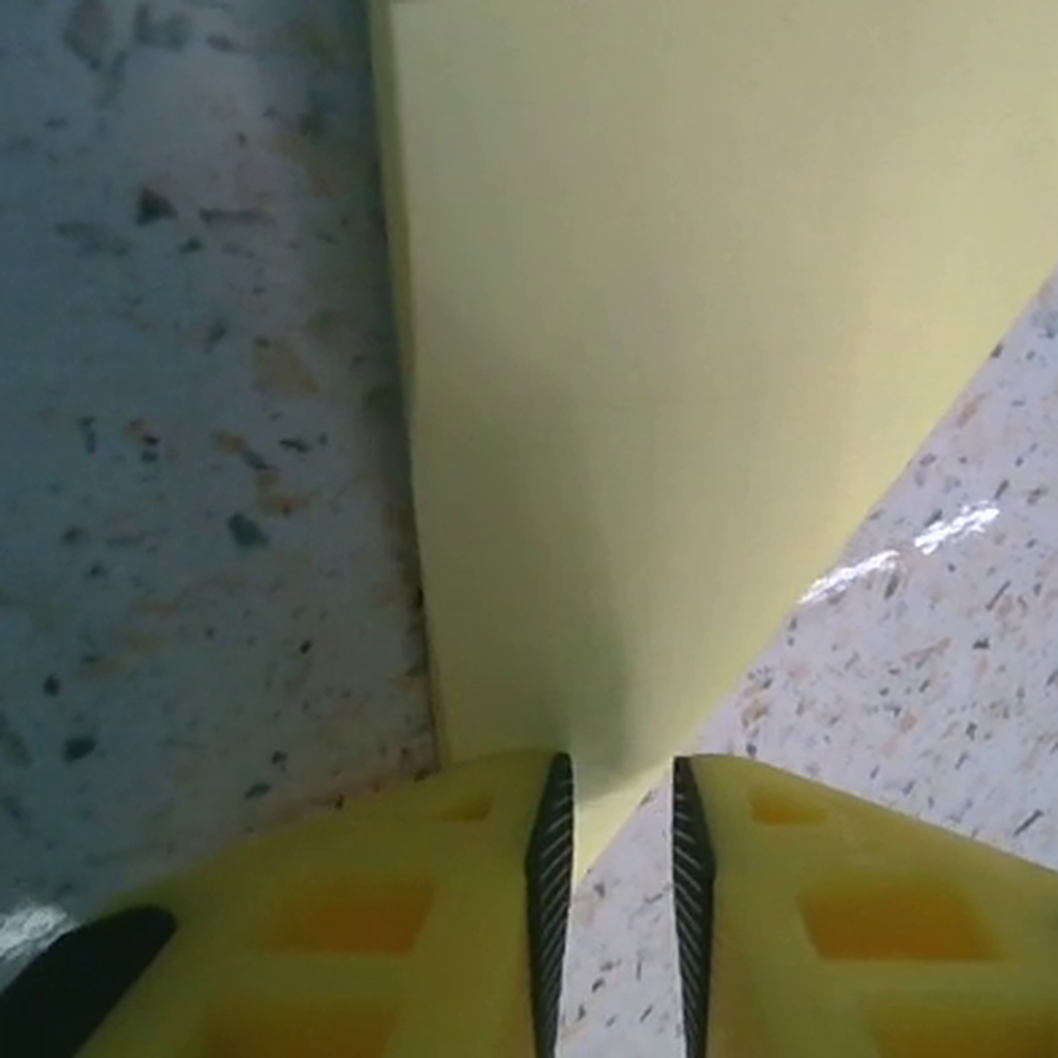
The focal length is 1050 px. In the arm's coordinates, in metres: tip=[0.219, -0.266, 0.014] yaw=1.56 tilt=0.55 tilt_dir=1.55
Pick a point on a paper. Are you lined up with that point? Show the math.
Paper: at (765, 68)
Where the gripper would land: (589, 758)
Offset right in the picture: about 0.015 m
Offset up in the picture: about 0.060 m
Picture right, in the arm's axes = (cos(yaw), sin(yaw)) = (cos(1.56), sin(1.56)) = (0.011, 1.000)
Picture up, in the arm's axes = (-sin(yaw), cos(yaw)) = (-1.000, 0.011)
Move = offset right * picture right + offset up * picture up = 0.015 * (0.011, 1.000) + 0.060 * (-1.000, 0.011) = (-0.060, 0.016) m
Target = tip + move = (0.219, -0.266) + (-0.060, 0.016) = (0.159, -0.250) m
Distance to move = sqrt((-0.060)^2 + 0.016^2) = 0.062 m
Lined up (within 0.02 m)? 0.062 >= 0.02, so no
